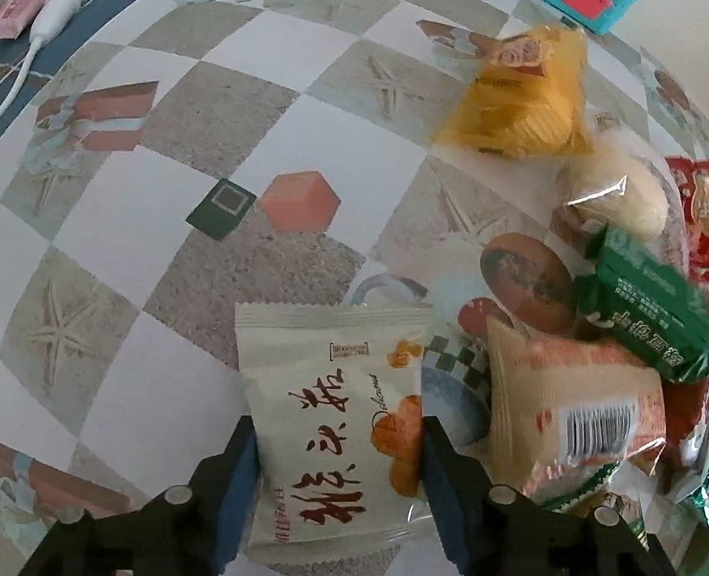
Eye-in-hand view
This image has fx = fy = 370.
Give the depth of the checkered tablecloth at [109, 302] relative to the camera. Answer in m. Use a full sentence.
The camera depth at the checkered tablecloth at [109, 302] is 0.126 meters.
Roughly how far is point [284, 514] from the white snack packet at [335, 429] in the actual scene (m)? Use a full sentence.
Taking depth into account, point [284, 514] and the white snack packet at [335, 429] are 0.034 meters apart.
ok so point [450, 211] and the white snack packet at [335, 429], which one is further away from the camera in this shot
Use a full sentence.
Of the two, point [450, 211] and the white snack packet at [335, 429], the farther is point [450, 211].
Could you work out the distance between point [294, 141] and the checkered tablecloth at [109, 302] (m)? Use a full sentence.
The distance separating point [294, 141] and the checkered tablecloth at [109, 302] is roughly 0.104 meters.
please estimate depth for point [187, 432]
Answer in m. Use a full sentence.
Measured from the camera, point [187, 432] is 0.117 meters away.
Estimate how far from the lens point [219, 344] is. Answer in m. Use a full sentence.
The estimated depth of point [219, 344] from the camera is 0.127 meters.
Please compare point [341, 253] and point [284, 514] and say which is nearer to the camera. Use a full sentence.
Point [341, 253] and point [284, 514] differ in depth, and the closer of them is point [284, 514].
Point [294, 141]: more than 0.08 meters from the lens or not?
yep
